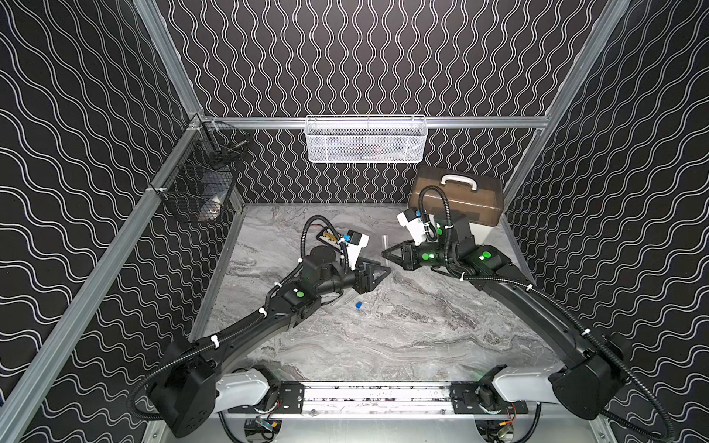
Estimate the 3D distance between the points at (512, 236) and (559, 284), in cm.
32.9
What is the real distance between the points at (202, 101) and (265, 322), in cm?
79.5
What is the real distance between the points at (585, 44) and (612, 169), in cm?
37.7
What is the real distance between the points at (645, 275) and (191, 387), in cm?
93.2
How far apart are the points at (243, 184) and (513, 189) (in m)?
1.152
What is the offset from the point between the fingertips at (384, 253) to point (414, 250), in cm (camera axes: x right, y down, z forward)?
6.4, -1.3, -7.9
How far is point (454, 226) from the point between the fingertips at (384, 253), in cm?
22.4
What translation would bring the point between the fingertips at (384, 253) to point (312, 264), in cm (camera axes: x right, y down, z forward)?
-16.5, 1.2, -16.0
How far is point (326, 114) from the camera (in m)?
0.964
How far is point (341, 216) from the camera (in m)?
1.196
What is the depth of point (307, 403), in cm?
76.2
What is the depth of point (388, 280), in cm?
99.3
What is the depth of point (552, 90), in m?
0.883
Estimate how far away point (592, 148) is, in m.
0.783
